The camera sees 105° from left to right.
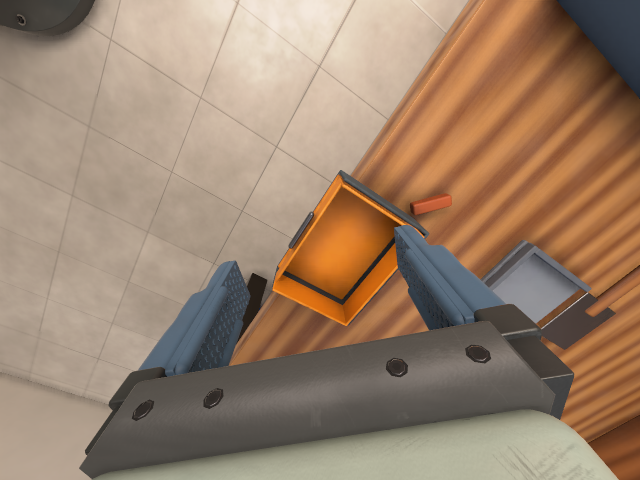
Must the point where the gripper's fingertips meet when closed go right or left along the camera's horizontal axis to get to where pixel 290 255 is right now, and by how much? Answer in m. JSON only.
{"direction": "left", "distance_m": 0.032}

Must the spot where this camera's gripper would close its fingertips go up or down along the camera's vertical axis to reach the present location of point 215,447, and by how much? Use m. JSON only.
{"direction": "down", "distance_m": 0.026}

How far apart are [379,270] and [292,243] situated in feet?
0.352

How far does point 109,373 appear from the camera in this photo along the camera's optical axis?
1.428m

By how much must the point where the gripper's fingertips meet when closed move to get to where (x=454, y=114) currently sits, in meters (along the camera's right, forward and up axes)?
(0.142, 0.108, 0.146)

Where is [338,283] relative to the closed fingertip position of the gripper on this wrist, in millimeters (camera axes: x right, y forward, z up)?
(26, 182, -44)

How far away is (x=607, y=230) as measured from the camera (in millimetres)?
322

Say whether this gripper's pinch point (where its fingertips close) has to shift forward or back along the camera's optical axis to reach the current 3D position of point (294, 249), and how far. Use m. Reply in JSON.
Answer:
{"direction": "forward", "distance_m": 0.127}

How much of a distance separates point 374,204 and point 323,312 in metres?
0.140

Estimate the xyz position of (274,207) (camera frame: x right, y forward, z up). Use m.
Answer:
(-0.191, 1.042, 0.136)

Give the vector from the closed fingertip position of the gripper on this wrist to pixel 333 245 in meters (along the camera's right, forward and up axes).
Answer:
(0.018, 0.158, 0.008)

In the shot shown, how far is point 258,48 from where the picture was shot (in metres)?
0.815

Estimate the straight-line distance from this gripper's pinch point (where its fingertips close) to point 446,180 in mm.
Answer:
218

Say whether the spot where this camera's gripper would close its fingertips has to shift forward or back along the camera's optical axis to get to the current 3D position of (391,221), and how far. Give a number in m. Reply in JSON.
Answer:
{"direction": "forward", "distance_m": 0.146}

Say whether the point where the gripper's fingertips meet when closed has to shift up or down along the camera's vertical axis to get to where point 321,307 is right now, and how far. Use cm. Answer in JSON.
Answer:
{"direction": "down", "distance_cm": 6.7}

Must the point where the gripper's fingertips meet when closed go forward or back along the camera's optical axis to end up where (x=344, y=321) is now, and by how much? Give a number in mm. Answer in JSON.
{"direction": "forward", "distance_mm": 150}

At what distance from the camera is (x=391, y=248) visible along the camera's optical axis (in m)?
0.295

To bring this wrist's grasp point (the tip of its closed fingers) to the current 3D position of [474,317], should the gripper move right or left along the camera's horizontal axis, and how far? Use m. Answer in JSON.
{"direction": "right", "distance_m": 0.048}

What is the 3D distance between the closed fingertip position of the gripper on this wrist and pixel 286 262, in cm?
13.5

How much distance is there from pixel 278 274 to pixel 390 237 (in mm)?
143
